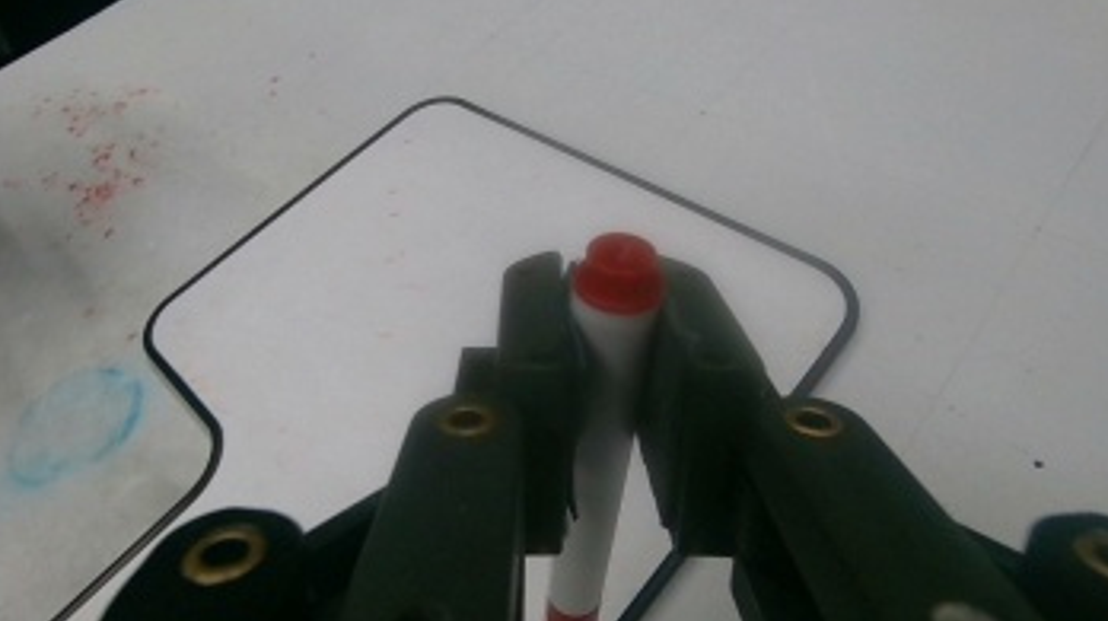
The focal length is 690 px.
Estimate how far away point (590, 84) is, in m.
0.296
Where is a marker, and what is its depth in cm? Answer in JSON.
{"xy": [616, 278], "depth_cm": 8.8}
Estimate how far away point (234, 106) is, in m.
0.341
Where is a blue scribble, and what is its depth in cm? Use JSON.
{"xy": [78, 421], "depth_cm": 23.8}
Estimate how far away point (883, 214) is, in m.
0.225
